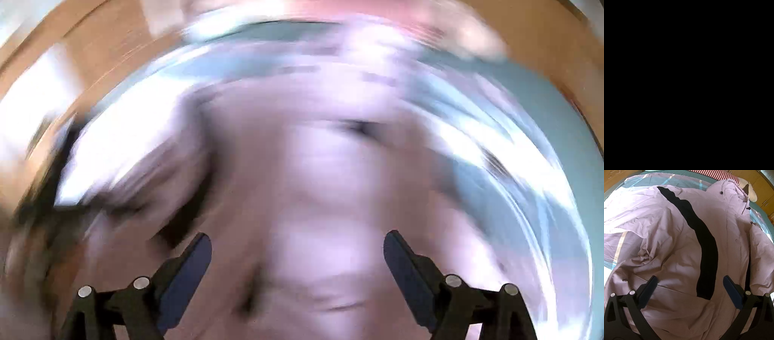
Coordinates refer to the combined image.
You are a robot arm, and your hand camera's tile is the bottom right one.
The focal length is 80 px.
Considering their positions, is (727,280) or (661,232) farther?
(661,232)

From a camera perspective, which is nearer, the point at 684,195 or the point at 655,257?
the point at 655,257

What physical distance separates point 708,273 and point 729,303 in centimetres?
10.2

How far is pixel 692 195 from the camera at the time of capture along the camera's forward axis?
24.3 cm

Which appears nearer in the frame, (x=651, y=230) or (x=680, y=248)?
(x=651, y=230)

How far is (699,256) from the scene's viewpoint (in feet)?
0.58

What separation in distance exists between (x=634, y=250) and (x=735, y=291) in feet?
0.70

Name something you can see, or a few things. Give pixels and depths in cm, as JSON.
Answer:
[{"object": "lilac jacket", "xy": [677, 251], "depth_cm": 16.4}, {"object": "snap placket", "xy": [737, 240], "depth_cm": 23.6}]

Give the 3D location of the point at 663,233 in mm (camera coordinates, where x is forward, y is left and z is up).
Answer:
(153, 51, 43)

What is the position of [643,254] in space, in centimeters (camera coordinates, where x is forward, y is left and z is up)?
(12.9, 8.3, 0.0)

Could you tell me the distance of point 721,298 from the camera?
155 mm

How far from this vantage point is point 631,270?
10.6 centimetres

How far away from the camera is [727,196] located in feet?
0.85

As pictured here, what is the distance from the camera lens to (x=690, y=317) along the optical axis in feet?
0.36

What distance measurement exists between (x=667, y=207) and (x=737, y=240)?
24.1 centimetres

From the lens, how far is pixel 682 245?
17.7 centimetres

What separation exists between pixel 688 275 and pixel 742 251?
202 millimetres

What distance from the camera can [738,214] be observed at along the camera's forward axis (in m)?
0.28
